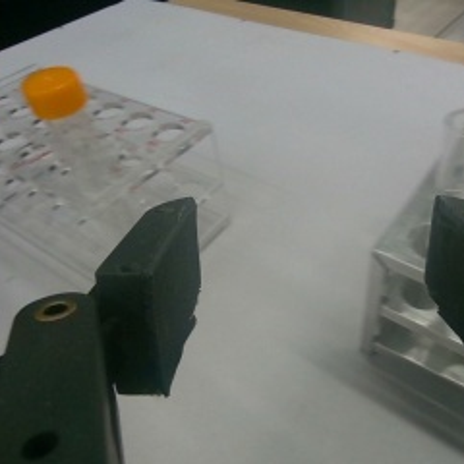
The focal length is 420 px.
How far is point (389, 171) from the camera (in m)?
0.300
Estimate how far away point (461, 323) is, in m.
0.089
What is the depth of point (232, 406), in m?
0.189
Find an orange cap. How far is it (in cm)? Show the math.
Position in the image: (55, 93)
Edges: (29, 104), (79, 79)
Span in pixels = √((79 - 29)² + (104 - 79)²) = 56 px
Actual span ≈ 2.0 cm
Depth = focal length × actual span / span in pixels = 420 × 2.0 / 56 = 15.0 cm
